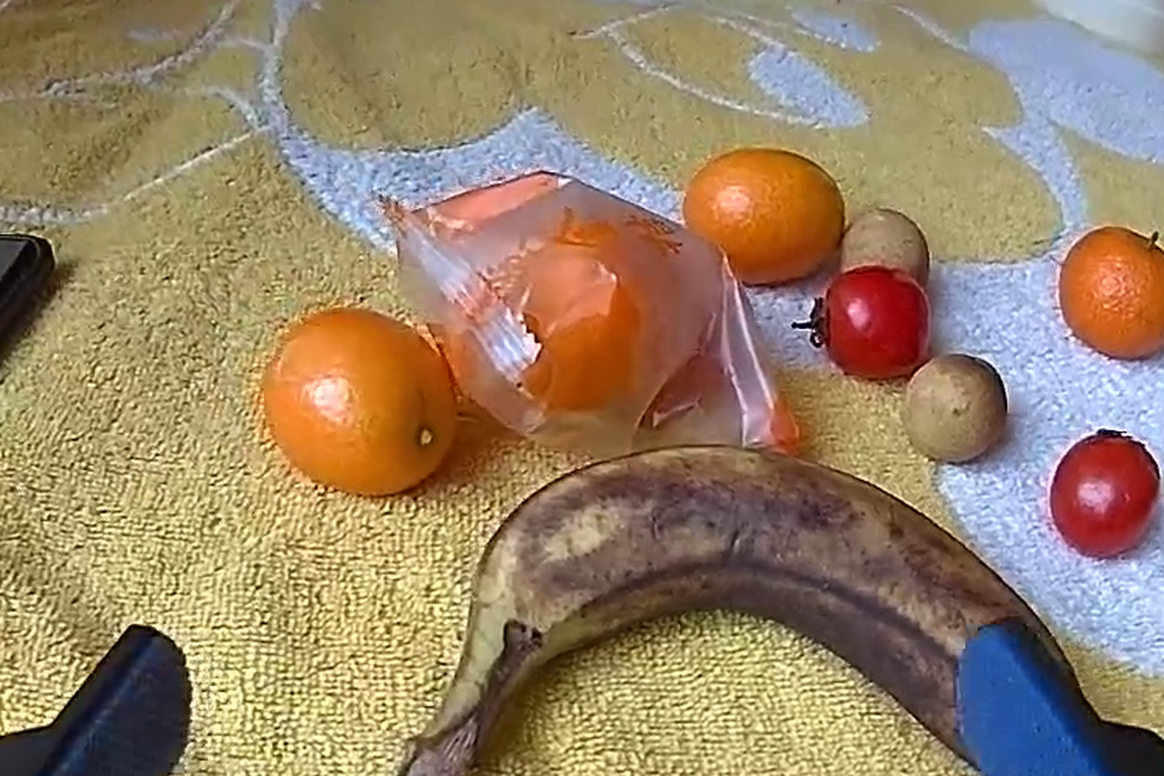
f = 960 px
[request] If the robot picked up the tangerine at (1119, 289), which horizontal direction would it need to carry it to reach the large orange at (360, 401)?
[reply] left
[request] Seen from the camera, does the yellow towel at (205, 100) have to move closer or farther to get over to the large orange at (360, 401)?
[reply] closer
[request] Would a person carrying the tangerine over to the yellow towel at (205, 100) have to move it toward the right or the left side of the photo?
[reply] left
